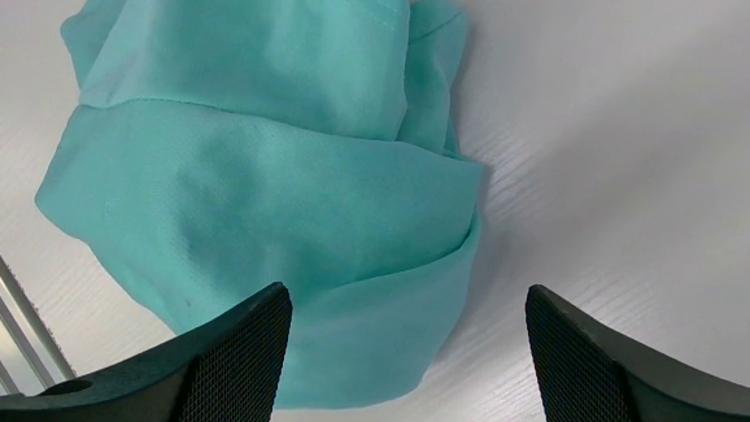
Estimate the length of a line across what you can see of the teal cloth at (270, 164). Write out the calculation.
Physical size: about 17.5 cm
Endpoints: (51, 164), (478, 164)
Size in pixels = 478 - 51 = 427 px
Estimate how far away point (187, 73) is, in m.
0.188
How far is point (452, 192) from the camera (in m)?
0.214
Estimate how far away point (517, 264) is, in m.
0.255
